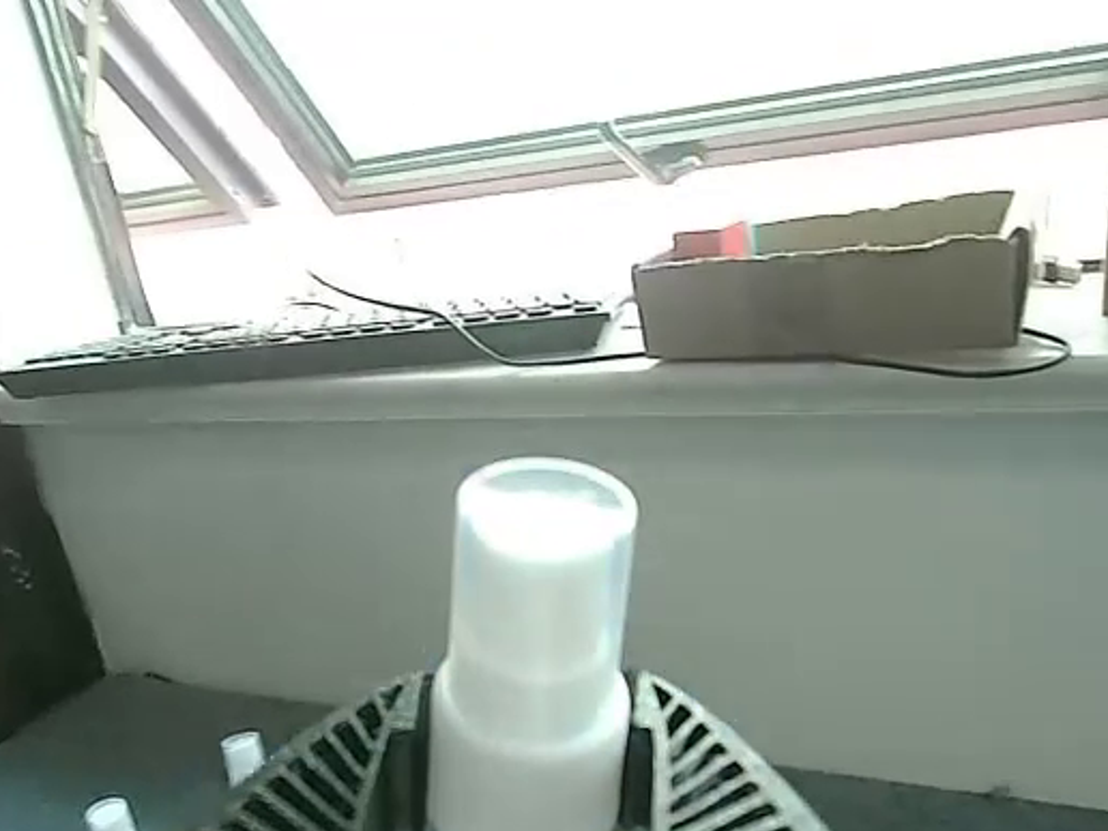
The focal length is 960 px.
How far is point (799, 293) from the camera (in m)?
0.44
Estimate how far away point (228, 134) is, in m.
1.03
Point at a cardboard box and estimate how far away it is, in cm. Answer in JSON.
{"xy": [920, 278], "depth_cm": 41.4}
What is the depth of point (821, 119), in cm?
80.0
